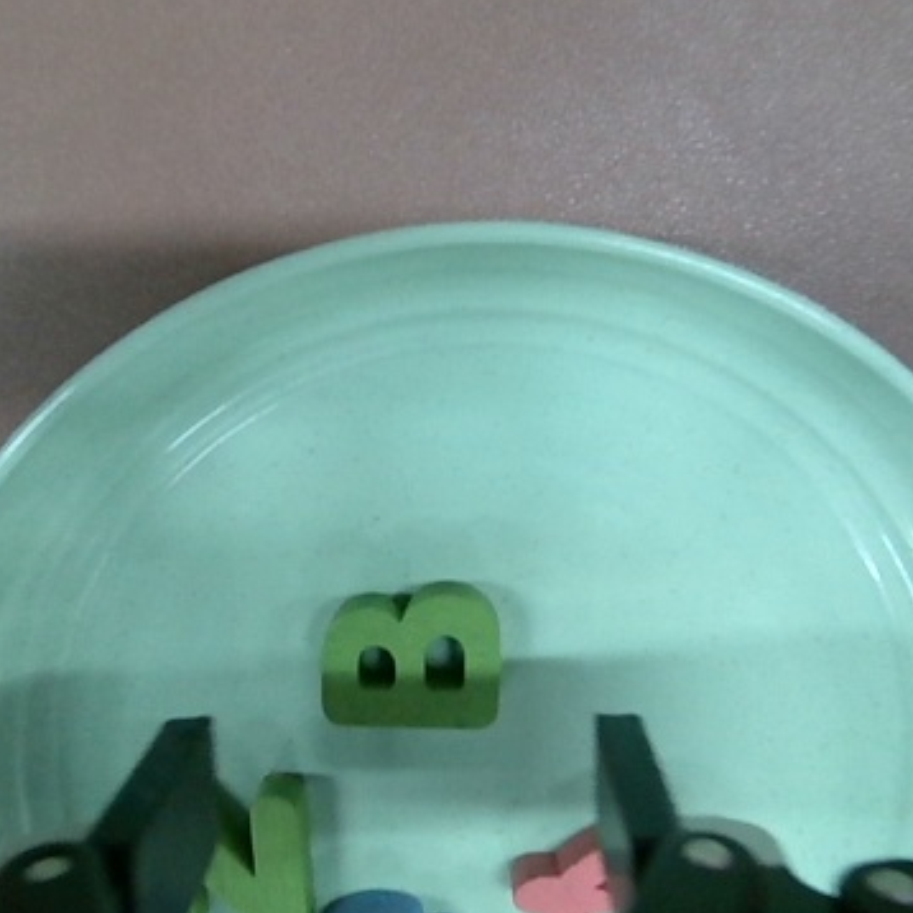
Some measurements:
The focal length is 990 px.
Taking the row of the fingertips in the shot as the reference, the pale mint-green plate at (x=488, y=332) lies above it.
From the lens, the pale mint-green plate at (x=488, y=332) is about 0.161 meters away.
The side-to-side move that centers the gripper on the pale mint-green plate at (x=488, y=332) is 0.014 meters to the right.
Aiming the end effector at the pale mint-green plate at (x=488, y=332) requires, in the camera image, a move up.
